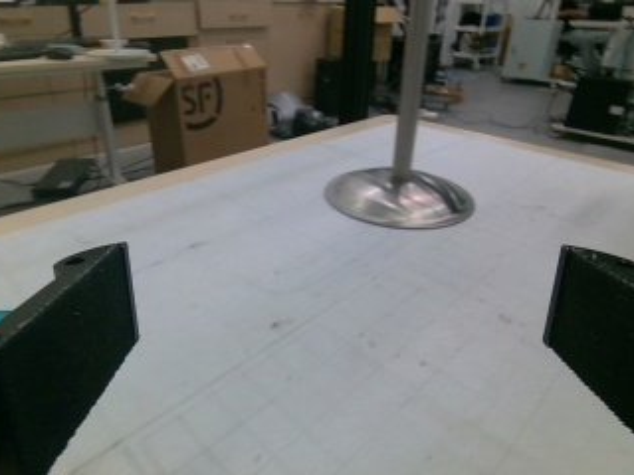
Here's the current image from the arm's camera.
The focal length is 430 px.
Would you say pixel (304, 224) lies more than 180 millimeters from where the camera is?
Yes

Can you tell how far pixel (42, 380) is from the camera?
58 millimeters

Tell me the distance between the camera and pixel (149, 402).
212 millimeters

I want the depth gap: how far behind pixel (563, 347) is pixel (452, 36)?
4799 millimeters

Pixel (359, 208) further away than pixel (56, 66)?
No

